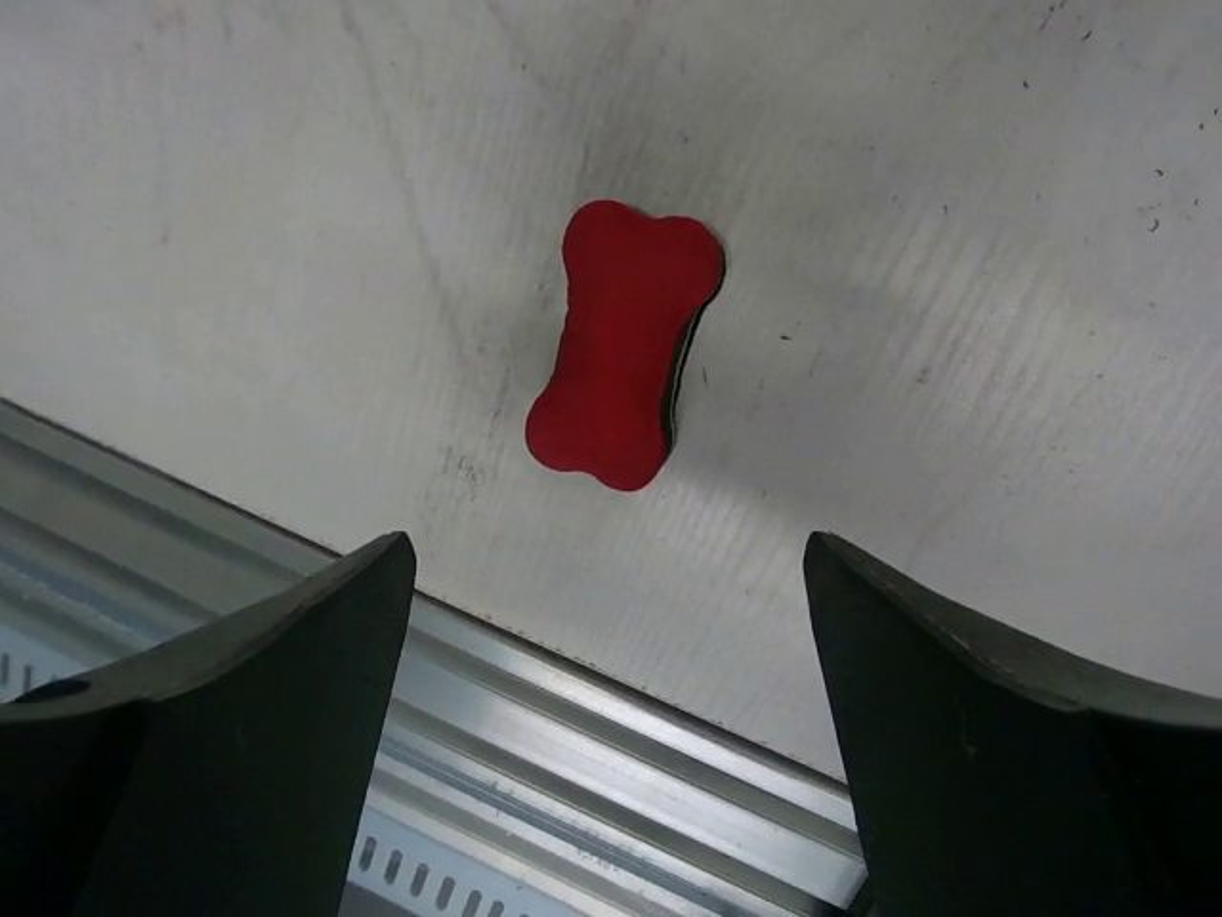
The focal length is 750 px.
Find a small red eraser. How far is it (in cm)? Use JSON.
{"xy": [642, 272], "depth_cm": 18.3}
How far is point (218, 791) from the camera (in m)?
0.078
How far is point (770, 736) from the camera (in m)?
0.229
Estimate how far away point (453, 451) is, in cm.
22.8
